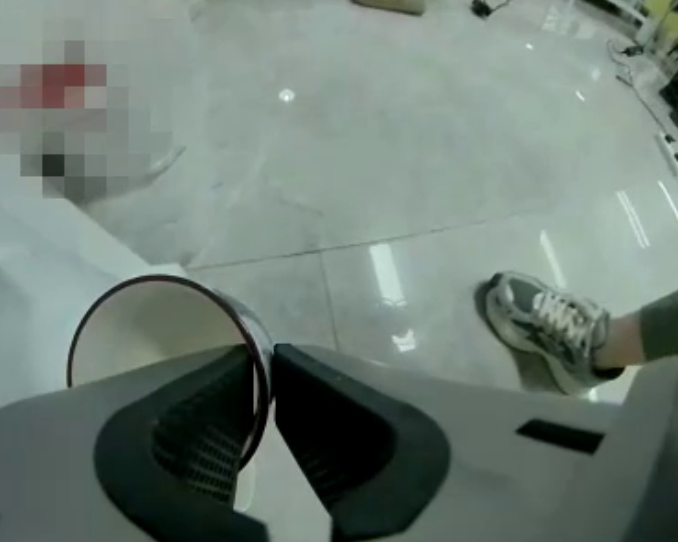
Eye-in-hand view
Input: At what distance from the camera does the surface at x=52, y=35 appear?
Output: That's 12.6 centimetres.
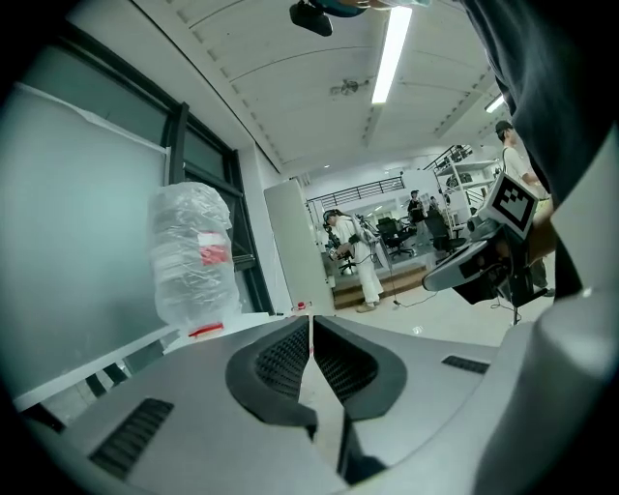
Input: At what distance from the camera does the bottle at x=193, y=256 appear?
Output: That's 35.4 centimetres.
